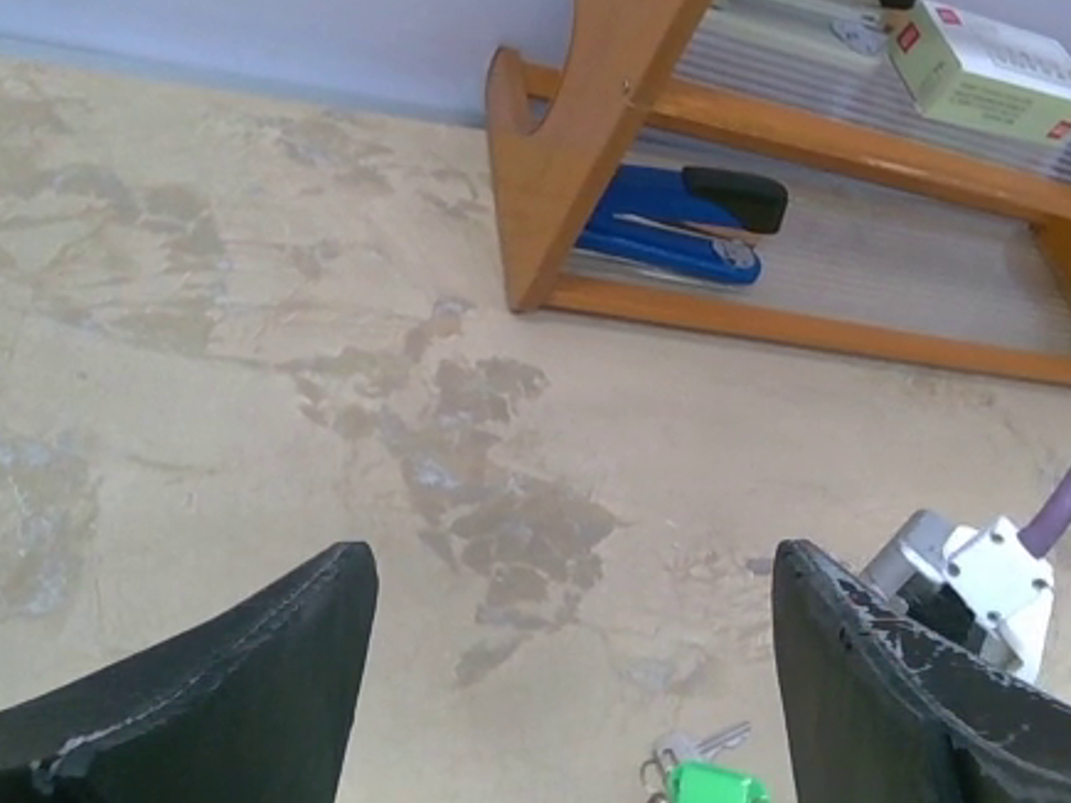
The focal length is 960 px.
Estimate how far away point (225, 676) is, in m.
0.091
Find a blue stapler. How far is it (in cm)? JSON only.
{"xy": [680, 222], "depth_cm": 57.0}
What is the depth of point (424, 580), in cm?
41.3
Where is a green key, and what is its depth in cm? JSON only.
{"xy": [715, 794], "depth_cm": 41.0}
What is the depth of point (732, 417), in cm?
54.3
